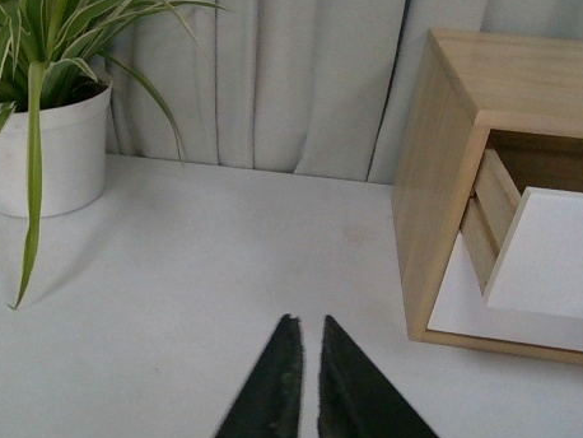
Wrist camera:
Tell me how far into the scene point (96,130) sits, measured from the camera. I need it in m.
Close to 0.561 m.

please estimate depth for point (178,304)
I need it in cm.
I'd say 47.0 cm.

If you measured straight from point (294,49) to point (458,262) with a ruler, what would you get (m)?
Straight line: 0.342 m.

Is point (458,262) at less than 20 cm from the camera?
No.

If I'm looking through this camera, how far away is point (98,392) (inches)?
Roughly 14.8 in from the viewpoint.

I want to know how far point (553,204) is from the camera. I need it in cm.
27.5 cm, roughly.

